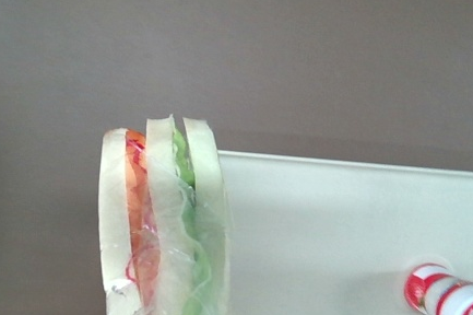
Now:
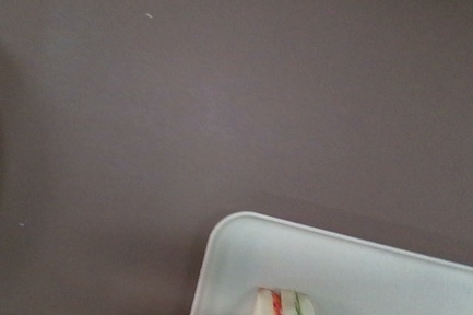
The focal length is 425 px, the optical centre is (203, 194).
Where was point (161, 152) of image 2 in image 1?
[112, 105]
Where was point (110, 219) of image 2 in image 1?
[74, 180]
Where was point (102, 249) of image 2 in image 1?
[71, 212]
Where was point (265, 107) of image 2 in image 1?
[209, 44]
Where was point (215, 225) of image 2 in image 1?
hidden
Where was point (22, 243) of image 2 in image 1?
out of view
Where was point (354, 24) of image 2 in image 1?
out of view
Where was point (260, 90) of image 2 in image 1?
[201, 27]
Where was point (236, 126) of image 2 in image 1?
[183, 67]
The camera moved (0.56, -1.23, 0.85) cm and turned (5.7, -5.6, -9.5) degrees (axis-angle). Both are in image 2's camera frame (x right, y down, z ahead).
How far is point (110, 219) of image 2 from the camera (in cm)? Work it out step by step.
In image 1: (74, 180)
Lens distortion: small
Without the rotation = (74, 180) rotated by (-5.7, 5.6, 9.5) degrees = (119, 205)
Parallax in y = 205 - 219 = -14 px
Pixels from centre = 205 - 194 = 11 px
Depth = (focal length * move down - pixels from centre * move ahead) / parallax = (425 * (-1.23) - 11 * 0.85) / (-14) = (-522.75 - 9.35) / (-14) = -532.1 / (-14) = 38.0 cm
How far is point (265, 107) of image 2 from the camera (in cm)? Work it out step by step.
In image 1: (209, 44)
Lens distortion: small
Without the rotation = (209, 44) rotated by (-5.7, 5.6, 9.5) degrees = (271, 95)
Parallax in y = 95 - 107 = -12 px
Pixels from centre = 95 - 194 = -99 px
Depth = (focal length * move down - pixels from centre * move ahead) / parallax = (425 * (-1.23) - (-99) * 0.85) / (-12) = (-522.75 - (-84.15)) / (-12) = -438.6 / (-12) = 36.6 cm
